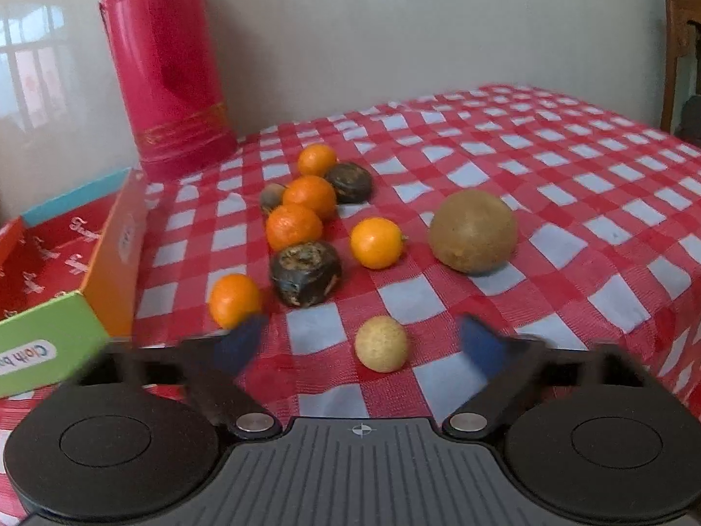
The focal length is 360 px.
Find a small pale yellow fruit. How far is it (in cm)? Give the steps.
Pixel: (381, 344)
Edge pixels: (357, 330), (408, 359)
Size in the image = sqrt((408 - 357)^2 + (359 - 330)^2) = 59 px
Real size: about 2.6 cm
Distance = focal length * real size / size in the image = 360 * 2.6 / 59 = 15.9 cm
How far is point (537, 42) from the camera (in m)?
0.641
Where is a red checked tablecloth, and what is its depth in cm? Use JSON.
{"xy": [580, 205], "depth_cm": 25.9}
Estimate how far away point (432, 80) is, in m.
0.629
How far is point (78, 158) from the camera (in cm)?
49.6
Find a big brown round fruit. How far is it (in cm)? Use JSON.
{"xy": [472, 231], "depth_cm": 19.6}
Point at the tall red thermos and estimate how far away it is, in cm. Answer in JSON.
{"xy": [166, 55], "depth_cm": 35.0}
